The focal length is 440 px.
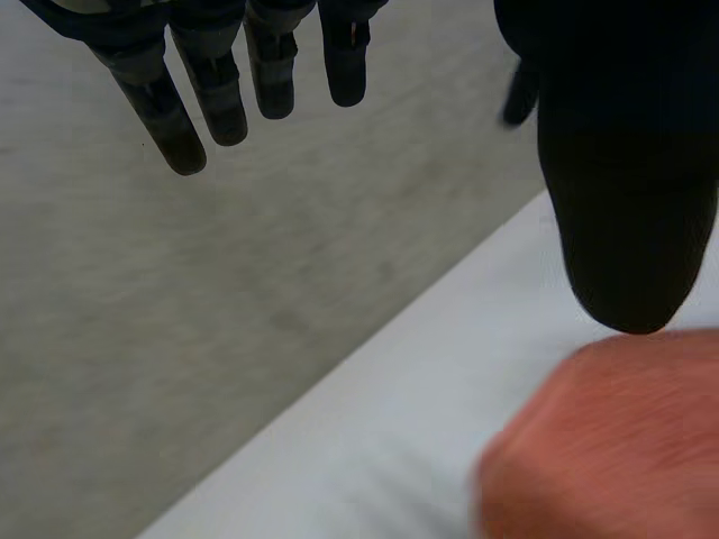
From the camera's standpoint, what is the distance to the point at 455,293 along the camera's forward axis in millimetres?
657

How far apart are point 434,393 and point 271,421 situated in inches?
12.06

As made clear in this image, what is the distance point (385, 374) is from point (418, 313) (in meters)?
0.155

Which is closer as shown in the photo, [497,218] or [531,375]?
[531,375]

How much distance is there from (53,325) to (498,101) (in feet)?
2.728

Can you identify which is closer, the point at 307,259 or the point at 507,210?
the point at 307,259

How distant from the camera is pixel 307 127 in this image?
2.290 feet

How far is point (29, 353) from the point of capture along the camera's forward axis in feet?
1.743

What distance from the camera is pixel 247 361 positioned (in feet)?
2.088

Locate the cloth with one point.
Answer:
(606,448)

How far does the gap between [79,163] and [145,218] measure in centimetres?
10.4

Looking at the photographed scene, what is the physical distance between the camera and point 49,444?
534 millimetres

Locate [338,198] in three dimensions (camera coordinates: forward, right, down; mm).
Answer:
(712, -35, -121)

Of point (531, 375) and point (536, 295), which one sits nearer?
point (531, 375)

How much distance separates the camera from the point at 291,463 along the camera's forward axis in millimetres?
482

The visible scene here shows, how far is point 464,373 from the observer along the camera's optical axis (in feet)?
1.421

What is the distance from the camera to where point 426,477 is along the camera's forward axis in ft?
1.092

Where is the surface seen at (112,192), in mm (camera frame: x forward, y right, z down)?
(580, -328, -107)
